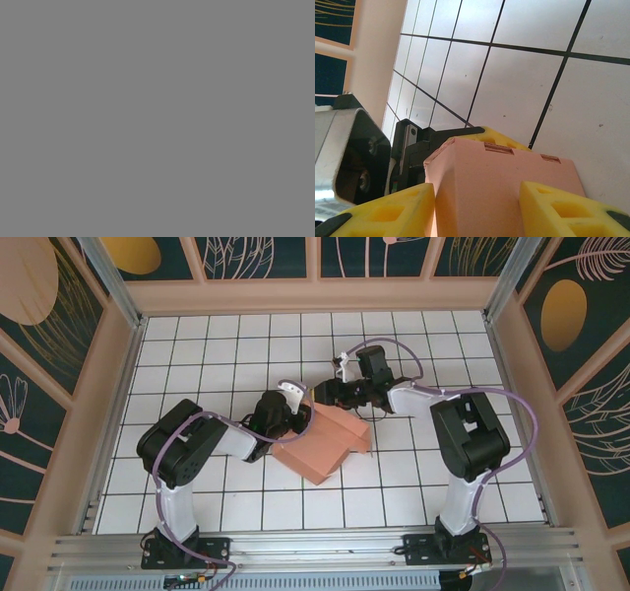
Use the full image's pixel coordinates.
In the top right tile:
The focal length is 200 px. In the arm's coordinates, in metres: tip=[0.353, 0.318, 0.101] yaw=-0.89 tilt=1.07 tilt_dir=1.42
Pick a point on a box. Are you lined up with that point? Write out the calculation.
Box: pixel (497, 183)
Where the gripper would land if lowered straight down: (567, 182)
Error right in the image ~ 0.008 m, ignoring height (the point only appears left of the landing spot because of the viewpoint)
Error up in the image ~ 0.005 m
Image right, in the arm's axes = (cos(yaw), sin(yaw)) = (cos(-0.89), sin(-0.89)) = (0.629, -0.777)
Image up, in the arm's axes = (-sin(yaw), cos(yaw)) = (0.777, 0.629)
Move = error right * image right + error up * image up = 0.008 * (0.629, -0.777) + 0.005 * (0.777, 0.629) = (0.009, -0.003) m
Target = tip + move = (0.353, 0.318) + (0.009, -0.003) = (0.362, 0.315) m
Length of the move = sqrt(0.009**2 + (-0.003)**2) = 0.009 m
Lined up (within 0.02 m)? 0.009 < 0.02, so yes
